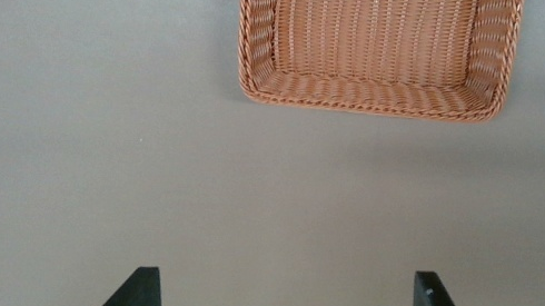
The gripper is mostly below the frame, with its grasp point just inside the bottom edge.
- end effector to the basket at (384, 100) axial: 17in
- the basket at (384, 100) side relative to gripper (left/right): Right
